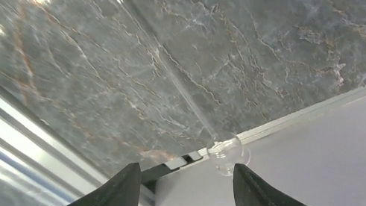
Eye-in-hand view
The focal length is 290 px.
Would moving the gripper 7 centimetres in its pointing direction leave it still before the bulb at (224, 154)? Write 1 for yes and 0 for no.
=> 1
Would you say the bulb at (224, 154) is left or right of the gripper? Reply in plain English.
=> The bulb at (224, 154) lies to the gripper's right.
